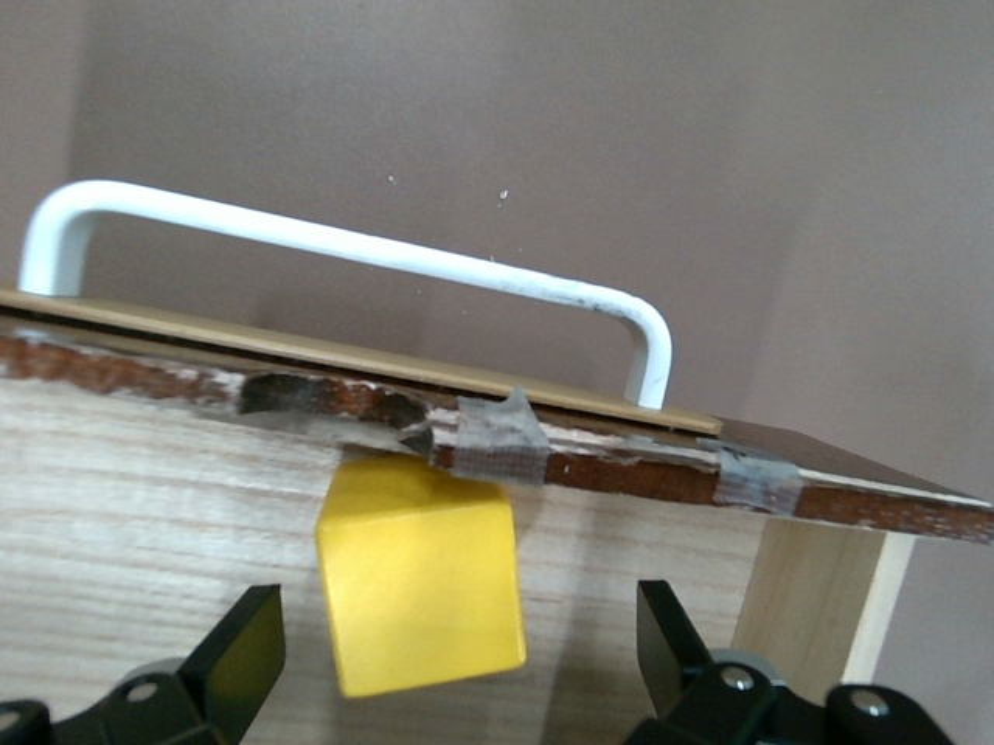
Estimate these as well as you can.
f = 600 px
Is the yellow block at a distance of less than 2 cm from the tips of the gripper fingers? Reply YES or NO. NO
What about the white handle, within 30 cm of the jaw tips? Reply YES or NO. YES
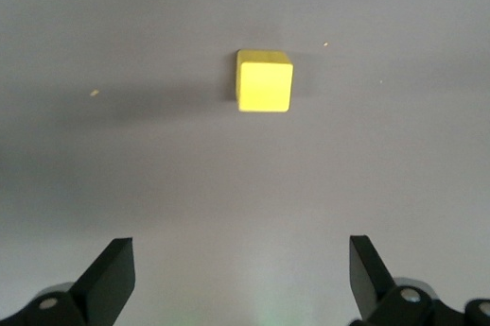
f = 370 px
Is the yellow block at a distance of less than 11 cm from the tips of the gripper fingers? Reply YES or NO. NO
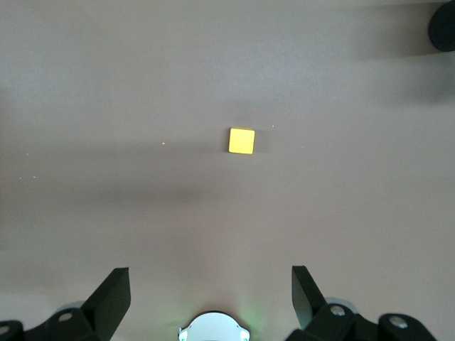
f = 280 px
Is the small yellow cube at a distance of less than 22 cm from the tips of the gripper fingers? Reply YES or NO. NO
